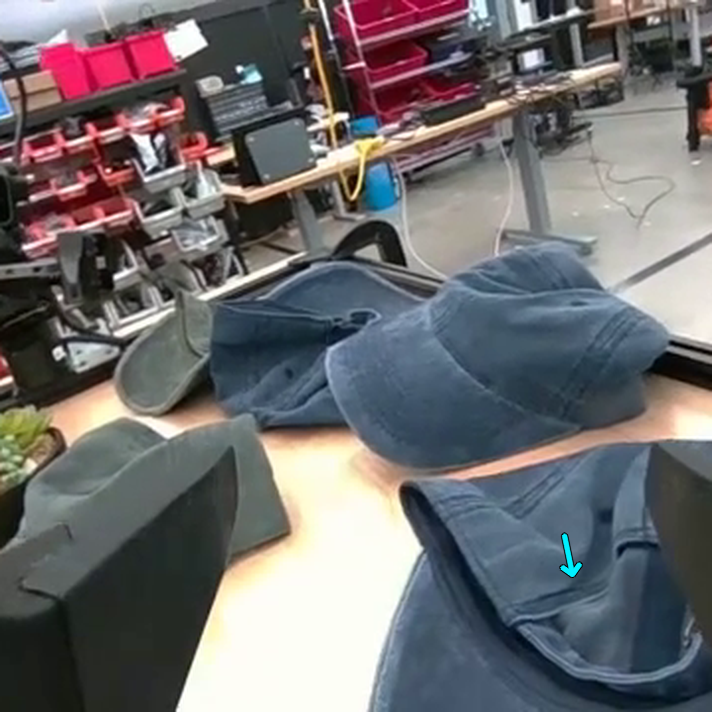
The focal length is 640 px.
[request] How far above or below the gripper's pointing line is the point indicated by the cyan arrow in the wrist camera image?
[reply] Down 0.127 m.
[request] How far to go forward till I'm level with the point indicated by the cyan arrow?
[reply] 0.129 m.
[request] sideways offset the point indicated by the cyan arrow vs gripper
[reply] Right 0.074 m.
